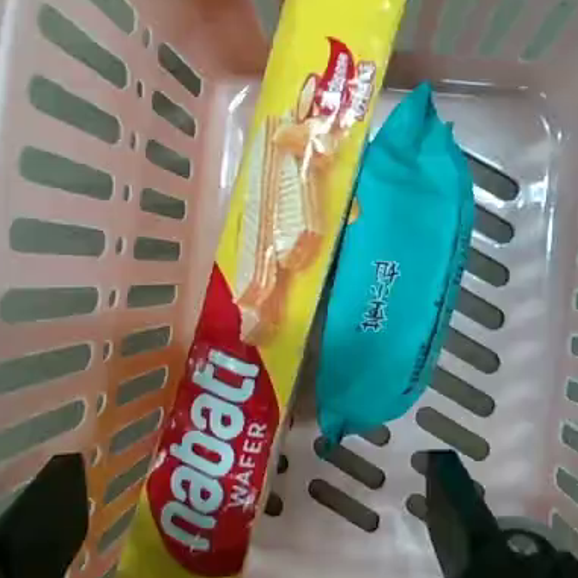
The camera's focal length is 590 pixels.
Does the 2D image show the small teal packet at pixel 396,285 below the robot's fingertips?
No.

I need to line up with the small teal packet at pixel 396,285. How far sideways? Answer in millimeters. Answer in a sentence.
The side offset from the fingertips to the small teal packet at pixel 396,285 works out to 44 mm to the right.

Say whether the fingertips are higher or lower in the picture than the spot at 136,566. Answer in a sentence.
The fingertips are higher in the picture.

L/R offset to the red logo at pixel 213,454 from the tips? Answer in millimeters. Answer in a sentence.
The horizontal offset in the image from the tool tip to the red logo at pixel 213,454 is 13 mm to the left.

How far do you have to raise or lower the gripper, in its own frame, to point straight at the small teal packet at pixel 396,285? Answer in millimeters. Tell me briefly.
The gripper should go 37 mm up.

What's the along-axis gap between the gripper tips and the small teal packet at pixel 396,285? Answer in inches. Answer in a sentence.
To be level with the small teal packet at pixel 396,285, the gripper must still advance 2.0 in.

